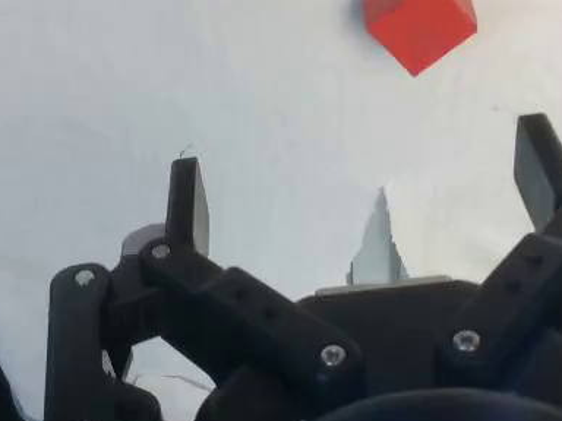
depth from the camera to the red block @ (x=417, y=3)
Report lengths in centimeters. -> 53.5 centimeters
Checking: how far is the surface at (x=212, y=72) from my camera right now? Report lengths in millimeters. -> 626 millimeters
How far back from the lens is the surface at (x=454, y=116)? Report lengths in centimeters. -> 65.2 centimeters
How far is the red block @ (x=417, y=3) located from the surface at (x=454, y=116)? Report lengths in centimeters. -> 13.6 centimeters
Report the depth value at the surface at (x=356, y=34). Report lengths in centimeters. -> 60.6 centimeters
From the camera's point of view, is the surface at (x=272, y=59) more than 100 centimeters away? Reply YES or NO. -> NO
